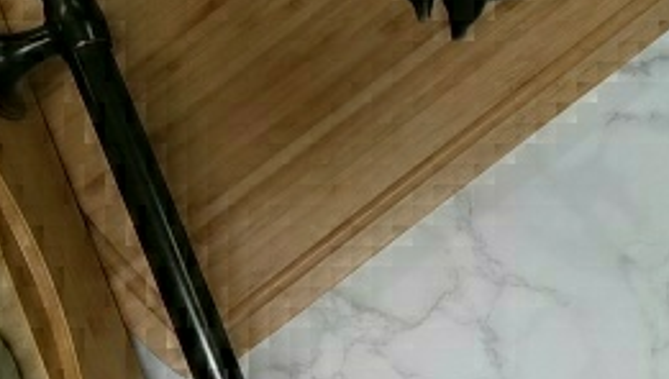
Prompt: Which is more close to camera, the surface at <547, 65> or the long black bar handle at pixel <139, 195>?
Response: The long black bar handle at pixel <139, 195>.

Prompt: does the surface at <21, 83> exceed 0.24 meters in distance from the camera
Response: Yes.

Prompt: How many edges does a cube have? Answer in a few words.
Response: Twelve edges

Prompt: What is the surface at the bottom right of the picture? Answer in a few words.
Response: A white marble-patterned surface

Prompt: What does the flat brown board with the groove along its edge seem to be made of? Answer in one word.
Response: Wood

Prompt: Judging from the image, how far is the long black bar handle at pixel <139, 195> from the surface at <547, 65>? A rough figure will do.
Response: 0.24 meters.

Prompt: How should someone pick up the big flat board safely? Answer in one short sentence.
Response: Clear everything off it first, then lift it with both hands by opposite edges.

